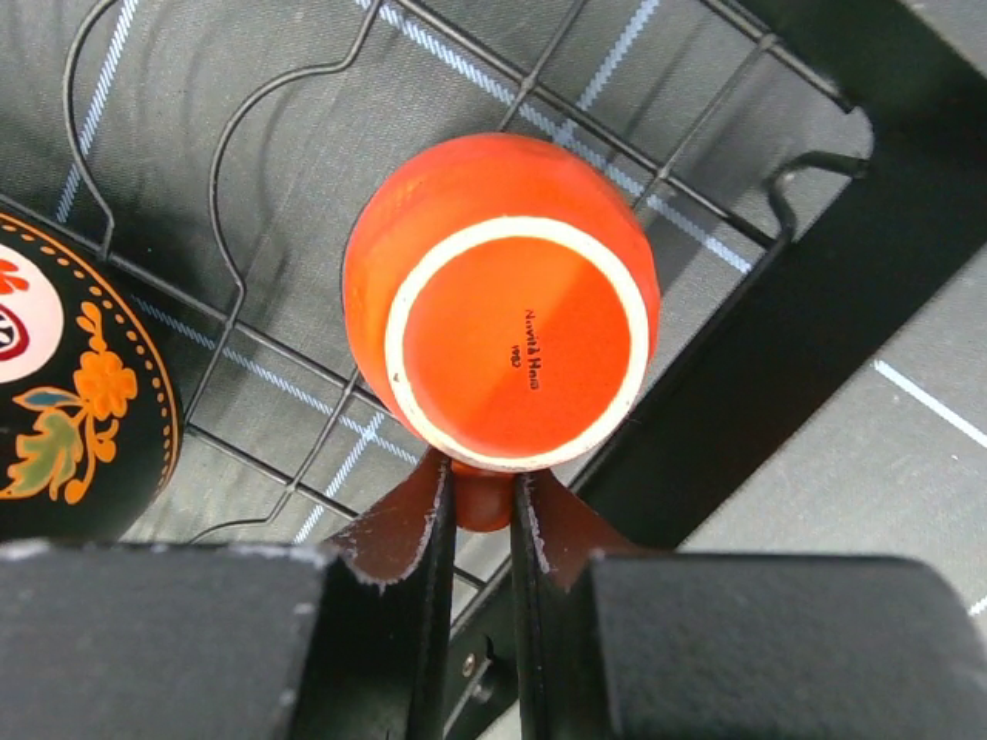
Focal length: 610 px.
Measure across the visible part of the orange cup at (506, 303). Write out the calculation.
Real size ≈ 5.6 cm
Edges: (385, 182), (621, 418)
Size in the image = √((621 - 385)² + (418 - 182)²) = 334 px
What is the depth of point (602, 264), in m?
0.083
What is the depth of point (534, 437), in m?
0.090
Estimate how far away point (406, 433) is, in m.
0.194
